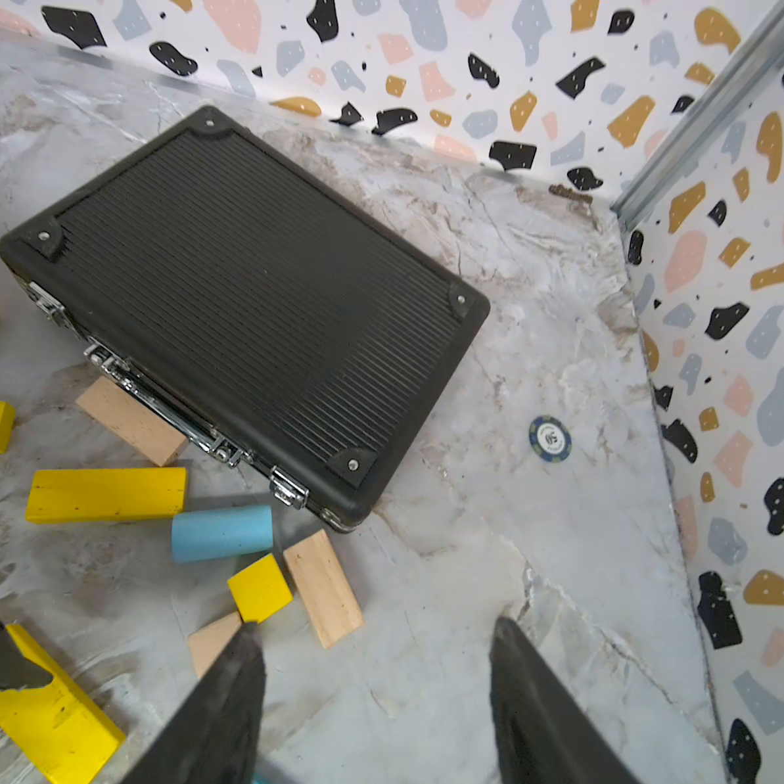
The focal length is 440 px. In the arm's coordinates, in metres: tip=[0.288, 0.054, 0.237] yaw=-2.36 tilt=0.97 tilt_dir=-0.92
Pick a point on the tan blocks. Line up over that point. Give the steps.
Tan blocks: at (324, 593)
Where the gripper would land: (314, 645)
Gap right in the image ≈ 0.002 m
Gap up in the image ≈ 0.028 m
Image right, in the arm's axes = (cos(yaw), sin(yaw)) = (cos(-2.36), sin(-2.36)) = (-0.710, -0.704)
Image up, in the arm's axes = (-sin(yaw), cos(yaw)) = (0.704, -0.710)
Move = gap right · image right + gap up · image up = 0.002 · (-0.710, -0.704) + 0.028 · (0.704, -0.710) = (0.018, -0.021) m
Goal = tip + move = (0.288, 0.054) + (0.018, -0.021) = (0.306, 0.033) m
Length of the move = √(0.018² + (-0.021)²) = 0.028 m
Lined up before moving (within 0.02 m)? 0.028 ≥ 0.02, so no
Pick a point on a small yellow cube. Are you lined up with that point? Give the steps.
Small yellow cube: at (261, 586)
Where the gripper would land: (314, 645)
Gap right in the image ≈ -0.037 m
Gap up in the image ≈ 0.030 m
Image right, in the arm's axes = (cos(yaw), sin(yaw)) = (cos(-2.36), sin(-2.36)) = (-0.710, -0.704)
Image up, in the arm's axes = (-sin(yaw), cos(yaw)) = (0.704, -0.710)
Move = gap right · image right + gap up · image up = -0.037 · (-0.710, -0.704) + 0.030 · (0.704, -0.710) = (0.047, 0.005) m
Goal = tip + move = (0.288, 0.054) + (0.047, 0.005) = (0.335, 0.059) m
Length of the move = √(0.047² + 0.005²) = 0.047 m
Lined up (within 0.02 m)? 0.047 ≥ 0.02, so no
